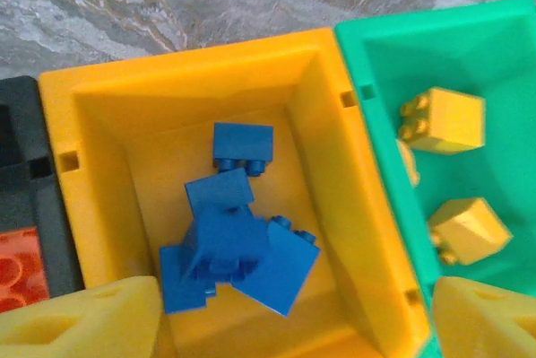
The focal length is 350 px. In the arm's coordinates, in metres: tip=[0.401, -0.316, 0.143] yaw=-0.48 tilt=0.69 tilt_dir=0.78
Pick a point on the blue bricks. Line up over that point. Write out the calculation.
Blue bricks: at (229, 236)
Going straight down, the gripper lands at: (257, 271)
Gap right in the image ≈ -0.014 m
Gap up in the image ≈ 0.015 m
Image right, in the arm's axes = (cos(yaw), sin(yaw)) = (cos(-0.48), sin(-0.48)) = (0.887, -0.462)
Image up, in the arm's axes = (-sin(yaw), cos(yaw)) = (0.462, 0.887)
Move = gap right · image right + gap up · image up = -0.014 · (0.887, -0.462) + 0.015 · (0.462, 0.887) = (-0.005, 0.020) m
Goal = tip + move = (0.401, -0.316) + (-0.005, 0.020) = (0.396, -0.296) m
Length of the move = √((-0.005)² + 0.020²) = 0.021 m
Already lined up (within 0.02 m)? 0.021 ≥ 0.02, so no
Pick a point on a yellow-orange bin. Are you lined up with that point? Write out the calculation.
Yellow-orange bin: at (99, 92)
Going straight down, the gripper lands at: (257, 271)
Gap right in the image ≈ -0.066 m
Gap up in the image ≈ 0.069 m
Image right, in the arm's axes = (cos(yaw), sin(yaw)) = (cos(-0.48), sin(-0.48)) = (0.887, -0.462)
Image up, in the arm's axes = (-sin(yaw), cos(yaw)) = (0.462, 0.887)
Move = gap right · image right + gap up · image up = -0.066 · (0.887, -0.462) + 0.069 · (0.462, 0.887) = (-0.027, 0.092) m
Goal = tip + move = (0.401, -0.316) + (-0.027, 0.092) = (0.374, -0.224) m
Length of the move = √((-0.027)² + 0.092²) = 0.096 m
Lined up (within 0.02 m)? 0.096 ≥ 0.02, so no
